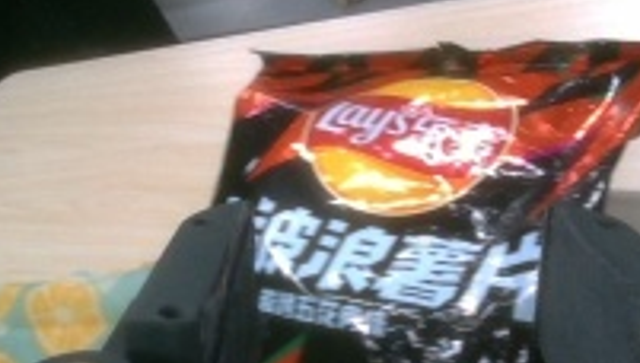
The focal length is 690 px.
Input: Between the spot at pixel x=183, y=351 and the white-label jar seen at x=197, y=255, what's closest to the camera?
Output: I can't spot any white-label jar.
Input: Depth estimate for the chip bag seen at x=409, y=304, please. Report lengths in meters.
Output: The camera is 0.168 metres from the chip bag seen at x=409, y=304.
